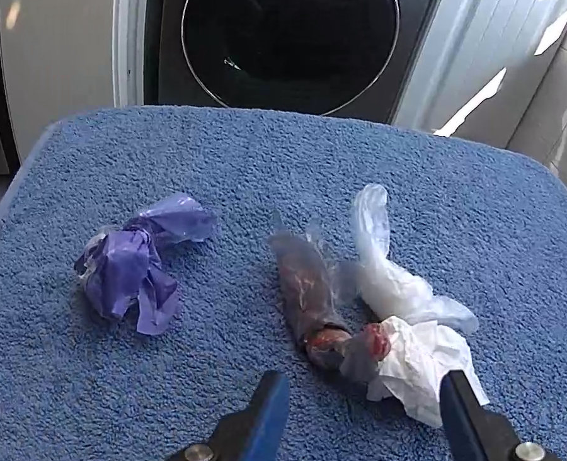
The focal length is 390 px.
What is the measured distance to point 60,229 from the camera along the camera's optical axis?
24.2 centimetres

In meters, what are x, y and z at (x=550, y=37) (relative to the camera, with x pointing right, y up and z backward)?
(0.687, 0.570, -0.786)

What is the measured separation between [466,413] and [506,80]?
1.096 meters

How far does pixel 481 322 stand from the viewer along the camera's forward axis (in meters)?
0.225

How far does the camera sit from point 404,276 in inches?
8.14

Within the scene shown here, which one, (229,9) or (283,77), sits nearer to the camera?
(229,9)

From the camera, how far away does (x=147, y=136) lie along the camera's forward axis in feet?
1.079

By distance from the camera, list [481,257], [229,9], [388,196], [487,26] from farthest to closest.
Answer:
1. [487,26]
2. [229,9]
3. [388,196]
4. [481,257]

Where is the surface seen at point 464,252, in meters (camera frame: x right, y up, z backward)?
(0.137, -0.015, -0.271)

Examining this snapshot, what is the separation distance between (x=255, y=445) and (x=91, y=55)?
2.898 feet

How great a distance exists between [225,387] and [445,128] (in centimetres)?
104.2

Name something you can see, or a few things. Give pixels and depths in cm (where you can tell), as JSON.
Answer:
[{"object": "white crumpled tissue", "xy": [421, 364], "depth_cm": 16.4}, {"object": "clear plastic bag", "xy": [393, 276]}, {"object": "crumpled purple plastic bag", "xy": [138, 266], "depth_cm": 18.6}, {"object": "white cabinet", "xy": [503, 30], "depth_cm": 79.3}, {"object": "dark front-loading washing machine", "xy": [295, 11], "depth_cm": 74.3}]

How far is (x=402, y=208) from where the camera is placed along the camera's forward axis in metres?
0.300

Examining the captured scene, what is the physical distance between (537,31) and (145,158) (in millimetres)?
1026

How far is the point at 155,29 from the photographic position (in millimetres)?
779

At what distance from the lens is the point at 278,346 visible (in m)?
0.201

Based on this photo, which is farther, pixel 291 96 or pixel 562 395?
pixel 291 96

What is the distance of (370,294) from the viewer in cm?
21.1
